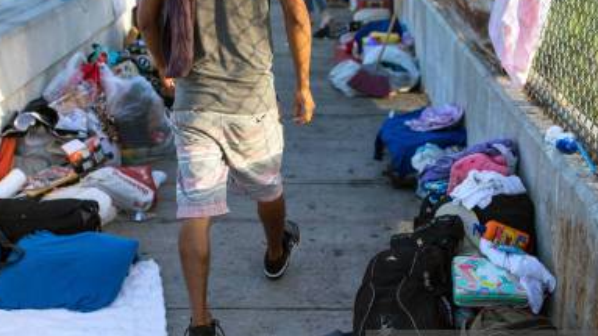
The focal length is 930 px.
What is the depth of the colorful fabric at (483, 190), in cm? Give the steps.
Opposite edges: (452, 200), (517, 176)
Physical size ≈ 34.3 cm
Size in the image = √((517 - 452)² + (200 - 176)²) = 69 px
Distance = focal length × physical size / size in the image = 930 × 34.3 / 69 = 462.3 cm
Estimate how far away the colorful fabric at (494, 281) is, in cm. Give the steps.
Opposite edges: (452, 293), (526, 293)
Physical size ≈ 31.7 cm
Size in the image = 526 - 452 = 74 px
Distance = focal length × physical size / size in the image = 930 × 31.7 / 74 = 398.4 cm
